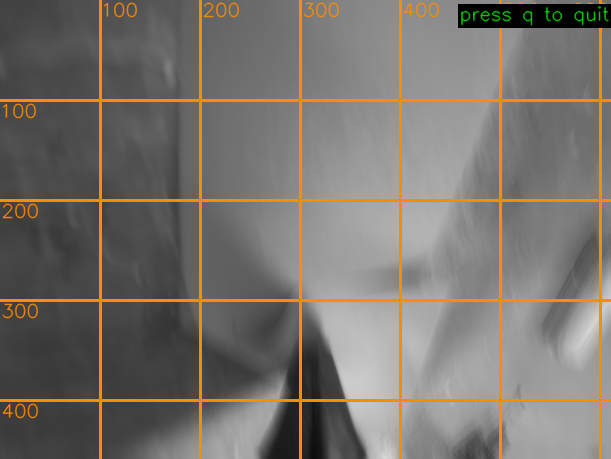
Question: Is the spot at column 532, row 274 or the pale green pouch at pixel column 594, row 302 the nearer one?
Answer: the spot at column 532, row 274

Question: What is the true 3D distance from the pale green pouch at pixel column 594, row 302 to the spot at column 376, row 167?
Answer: about 46.7 centimeters

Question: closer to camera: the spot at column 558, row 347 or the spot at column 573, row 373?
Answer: the spot at column 558, row 347

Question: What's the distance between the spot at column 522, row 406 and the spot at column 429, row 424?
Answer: about 55.1 centimeters

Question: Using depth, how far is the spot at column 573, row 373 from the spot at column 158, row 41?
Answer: about 80.2 centimeters

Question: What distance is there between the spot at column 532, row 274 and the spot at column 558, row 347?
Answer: about 27.3 centimeters

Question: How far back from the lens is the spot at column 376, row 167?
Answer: about 7.6 centimeters

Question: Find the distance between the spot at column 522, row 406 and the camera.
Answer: about 57.6 centimeters

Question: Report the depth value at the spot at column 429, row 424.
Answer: about 23.2 centimeters

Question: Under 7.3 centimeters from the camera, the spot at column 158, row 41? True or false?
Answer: true

